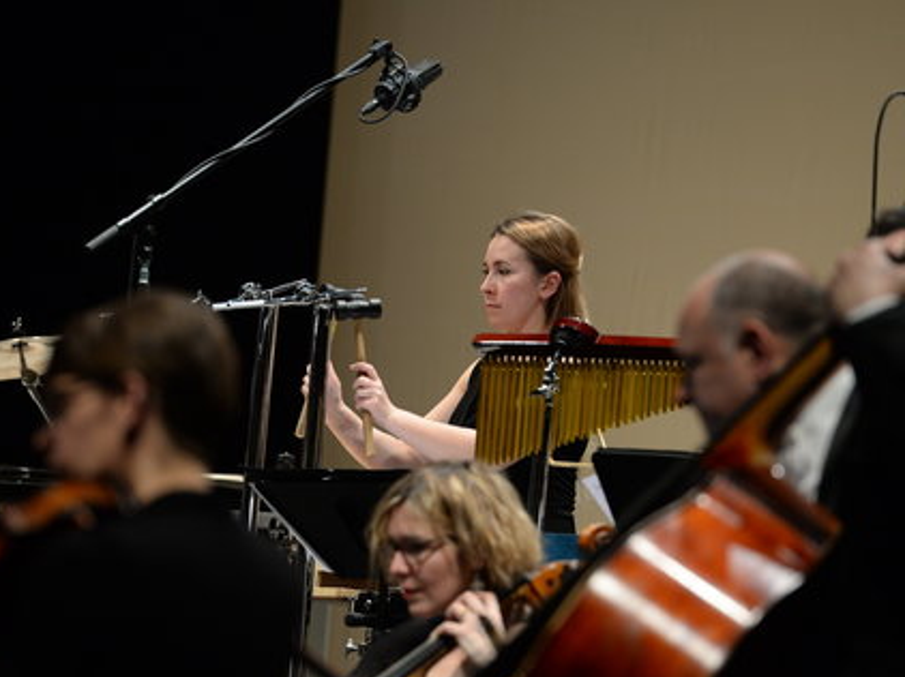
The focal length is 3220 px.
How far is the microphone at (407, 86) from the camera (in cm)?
968.0
